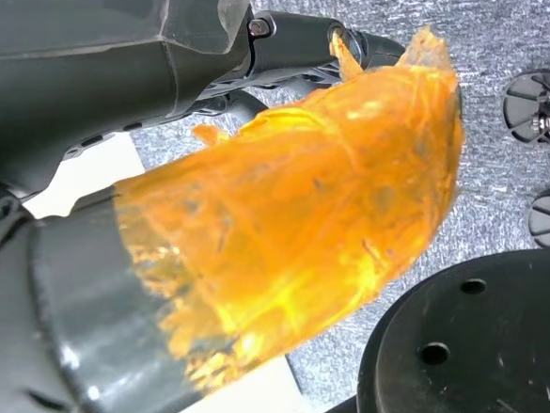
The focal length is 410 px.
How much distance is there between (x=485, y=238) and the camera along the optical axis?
2.433 feet

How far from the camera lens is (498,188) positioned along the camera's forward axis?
2.232ft

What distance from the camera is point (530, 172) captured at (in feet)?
2.075

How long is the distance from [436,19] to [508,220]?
0.371 m

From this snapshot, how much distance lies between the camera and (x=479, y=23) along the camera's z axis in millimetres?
572

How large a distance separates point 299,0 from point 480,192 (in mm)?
482

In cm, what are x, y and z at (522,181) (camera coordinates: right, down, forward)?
(41.7, -4.3, 64.8)

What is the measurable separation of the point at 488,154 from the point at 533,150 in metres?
0.070

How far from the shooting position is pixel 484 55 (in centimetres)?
59.1

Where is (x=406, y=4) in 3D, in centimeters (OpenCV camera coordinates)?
(21.1, -32.3, 62.5)

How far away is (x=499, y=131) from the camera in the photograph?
2.074 feet

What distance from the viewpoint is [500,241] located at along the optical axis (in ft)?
2.380

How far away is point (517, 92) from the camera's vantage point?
1.893 feet

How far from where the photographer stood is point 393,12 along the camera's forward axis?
64.5cm

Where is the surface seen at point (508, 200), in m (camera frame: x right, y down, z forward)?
(0.411, -0.010, 0.680)

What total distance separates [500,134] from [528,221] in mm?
164
